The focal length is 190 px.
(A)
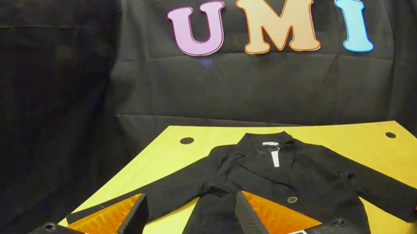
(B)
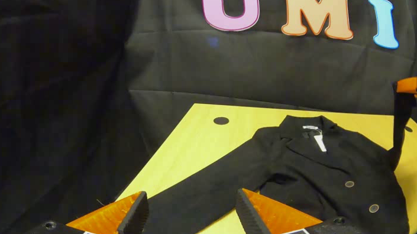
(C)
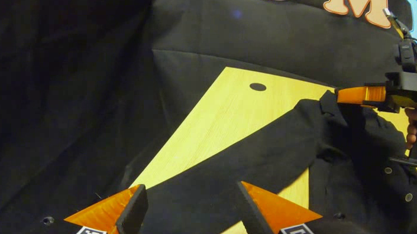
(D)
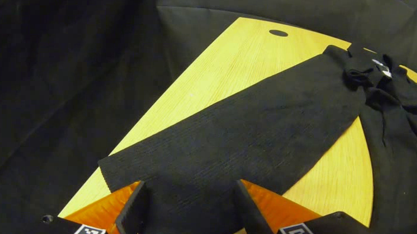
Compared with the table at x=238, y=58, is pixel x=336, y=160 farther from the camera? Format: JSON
{"value": false}

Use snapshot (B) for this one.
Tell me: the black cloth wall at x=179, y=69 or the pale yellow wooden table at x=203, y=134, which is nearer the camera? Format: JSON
{"value": "pale yellow wooden table"}

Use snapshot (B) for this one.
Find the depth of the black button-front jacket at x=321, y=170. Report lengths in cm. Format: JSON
{"value_cm": 33.5}

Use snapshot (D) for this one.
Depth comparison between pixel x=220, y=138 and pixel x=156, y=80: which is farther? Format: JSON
{"value": "pixel x=156, y=80"}

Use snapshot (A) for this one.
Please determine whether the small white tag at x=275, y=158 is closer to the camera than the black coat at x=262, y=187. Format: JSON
{"value": false}

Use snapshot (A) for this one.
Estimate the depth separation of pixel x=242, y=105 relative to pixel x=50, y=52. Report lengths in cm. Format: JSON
{"value_cm": 34.1}

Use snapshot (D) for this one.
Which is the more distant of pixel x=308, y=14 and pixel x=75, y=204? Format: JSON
{"value": "pixel x=308, y=14"}

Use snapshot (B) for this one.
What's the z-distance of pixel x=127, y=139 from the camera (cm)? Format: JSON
{"value_cm": 90.4}

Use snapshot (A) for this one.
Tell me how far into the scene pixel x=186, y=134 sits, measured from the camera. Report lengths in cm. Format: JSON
{"value_cm": 69.3}

